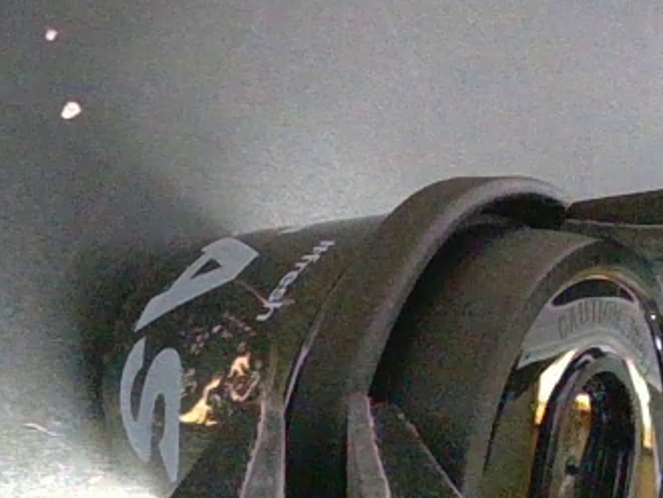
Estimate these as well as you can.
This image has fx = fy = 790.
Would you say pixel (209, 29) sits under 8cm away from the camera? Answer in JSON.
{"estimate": false}
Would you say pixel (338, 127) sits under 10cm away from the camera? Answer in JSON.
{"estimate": false}
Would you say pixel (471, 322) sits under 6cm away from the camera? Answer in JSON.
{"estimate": false}
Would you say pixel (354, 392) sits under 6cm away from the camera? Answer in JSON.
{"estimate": false}
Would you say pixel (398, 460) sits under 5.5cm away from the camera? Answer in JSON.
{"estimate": false}
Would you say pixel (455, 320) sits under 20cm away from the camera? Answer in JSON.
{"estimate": true}
